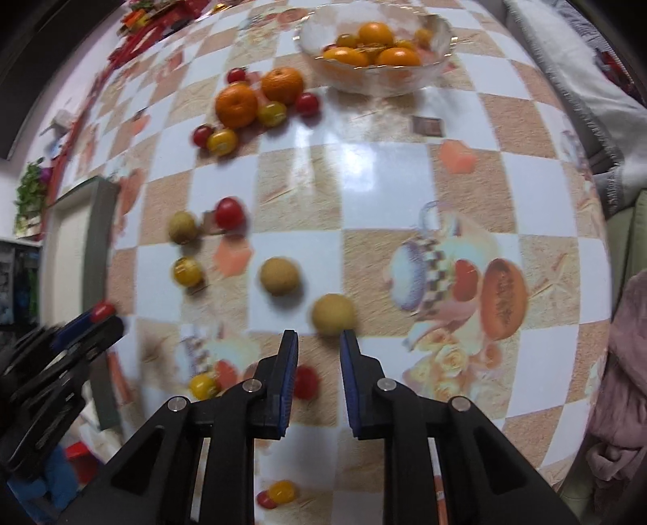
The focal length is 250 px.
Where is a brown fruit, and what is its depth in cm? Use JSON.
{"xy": [333, 314], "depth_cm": 13.1}
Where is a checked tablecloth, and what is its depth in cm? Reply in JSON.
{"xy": [383, 169], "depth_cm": 15.4}
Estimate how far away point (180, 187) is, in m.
0.19
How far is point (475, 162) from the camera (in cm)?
14.0
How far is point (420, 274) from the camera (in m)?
0.14
